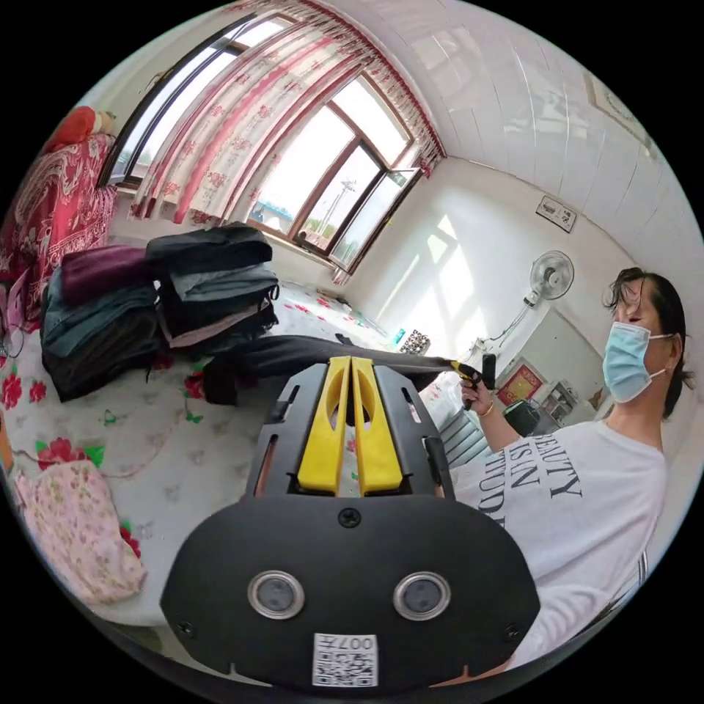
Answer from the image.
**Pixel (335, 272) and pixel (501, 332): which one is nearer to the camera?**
pixel (501, 332)

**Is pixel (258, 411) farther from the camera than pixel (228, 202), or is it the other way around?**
pixel (228, 202)

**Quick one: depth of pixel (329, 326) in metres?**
2.0 m

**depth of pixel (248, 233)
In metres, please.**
0.6 m

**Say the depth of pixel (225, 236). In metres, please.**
0.5 m

